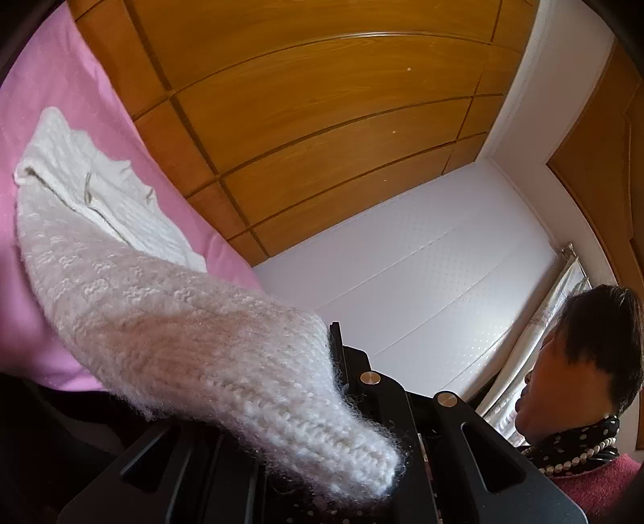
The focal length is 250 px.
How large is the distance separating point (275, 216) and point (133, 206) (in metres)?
0.794

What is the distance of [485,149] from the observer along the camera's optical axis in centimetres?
147.9

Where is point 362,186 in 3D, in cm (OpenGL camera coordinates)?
(20.6, 42.5, -123.1)

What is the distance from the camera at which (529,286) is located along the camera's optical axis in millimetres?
1264

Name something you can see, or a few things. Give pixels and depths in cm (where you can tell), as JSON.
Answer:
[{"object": "pink bed sheet", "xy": [60, 101]}, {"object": "white fuzzy knit garment", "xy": [169, 335]}, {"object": "curtain", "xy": [564, 290]}, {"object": "white wall", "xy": [423, 262], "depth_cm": 135.5}]

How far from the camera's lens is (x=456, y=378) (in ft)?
3.717

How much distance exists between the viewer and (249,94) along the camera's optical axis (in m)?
0.533

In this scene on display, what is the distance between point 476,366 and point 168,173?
1.691 meters

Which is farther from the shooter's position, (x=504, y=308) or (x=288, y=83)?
(x=504, y=308)

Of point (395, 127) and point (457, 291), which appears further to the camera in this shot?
point (457, 291)

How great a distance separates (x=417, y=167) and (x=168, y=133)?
50.59 inches

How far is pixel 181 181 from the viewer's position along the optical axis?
0.674 m

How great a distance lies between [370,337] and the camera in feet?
4.056

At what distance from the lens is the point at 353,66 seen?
575 mm

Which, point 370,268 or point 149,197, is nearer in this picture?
point 149,197

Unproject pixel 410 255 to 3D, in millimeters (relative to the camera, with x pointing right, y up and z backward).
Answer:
(503, 73, -1373)

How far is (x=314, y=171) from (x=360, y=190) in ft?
1.213

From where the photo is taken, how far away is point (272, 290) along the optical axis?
1.334 m
